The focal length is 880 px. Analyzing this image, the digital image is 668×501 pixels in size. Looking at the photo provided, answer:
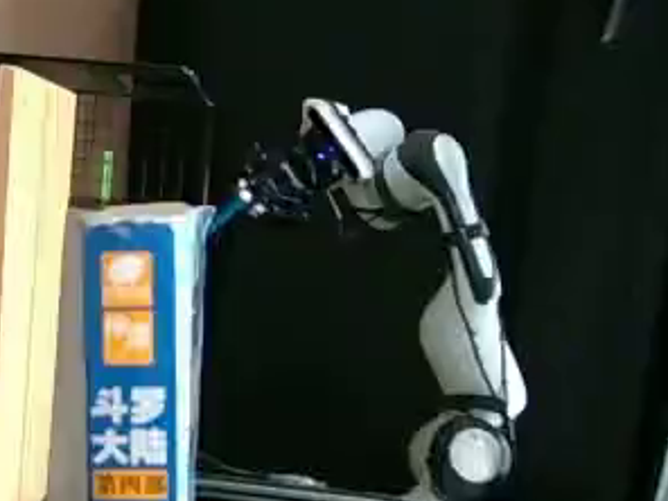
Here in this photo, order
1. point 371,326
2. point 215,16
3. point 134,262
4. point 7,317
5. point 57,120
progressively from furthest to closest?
point 371,326, point 215,16, point 57,120, point 7,317, point 134,262

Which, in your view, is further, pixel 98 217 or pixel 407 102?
pixel 407 102

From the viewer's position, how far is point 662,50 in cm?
170.9

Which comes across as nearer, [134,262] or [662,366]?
[134,262]

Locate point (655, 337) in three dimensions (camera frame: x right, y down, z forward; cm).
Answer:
(61.0, 17.1, 179.8)

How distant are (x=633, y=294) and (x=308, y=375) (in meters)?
0.640

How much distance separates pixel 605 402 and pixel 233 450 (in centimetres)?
74.6

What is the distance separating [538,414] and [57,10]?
1.224 metres

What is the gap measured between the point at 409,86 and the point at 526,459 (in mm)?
779

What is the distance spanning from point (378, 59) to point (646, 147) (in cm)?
52.0

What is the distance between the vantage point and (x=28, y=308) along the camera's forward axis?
492mm

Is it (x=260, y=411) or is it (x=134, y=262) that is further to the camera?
(x=260, y=411)

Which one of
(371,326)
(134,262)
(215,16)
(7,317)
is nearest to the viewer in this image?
(134,262)

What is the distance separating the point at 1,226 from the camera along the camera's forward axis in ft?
1.446

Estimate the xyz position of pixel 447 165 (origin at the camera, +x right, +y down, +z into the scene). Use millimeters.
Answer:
(127, -96, 1048)

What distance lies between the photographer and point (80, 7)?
119.4cm

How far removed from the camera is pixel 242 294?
174.7 cm

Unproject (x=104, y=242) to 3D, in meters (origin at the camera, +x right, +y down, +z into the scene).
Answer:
(-0.033, -0.001, 0.123)

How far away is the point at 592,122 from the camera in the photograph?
1.725 meters

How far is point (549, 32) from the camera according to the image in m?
1.696

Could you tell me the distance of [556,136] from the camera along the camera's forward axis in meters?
1.725

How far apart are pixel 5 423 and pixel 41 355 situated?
0.227 ft

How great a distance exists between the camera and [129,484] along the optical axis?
12.5cm
